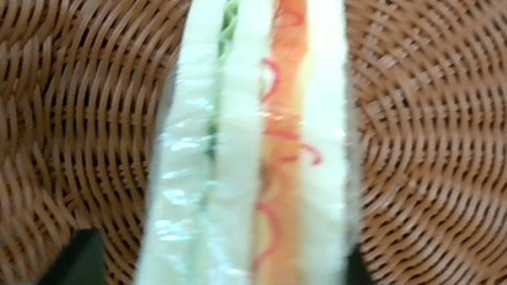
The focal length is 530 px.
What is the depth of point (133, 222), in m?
0.219
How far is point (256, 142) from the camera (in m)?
0.147
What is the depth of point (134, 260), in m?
0.221
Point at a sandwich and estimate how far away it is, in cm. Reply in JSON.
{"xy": [254, 196], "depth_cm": 13.9}
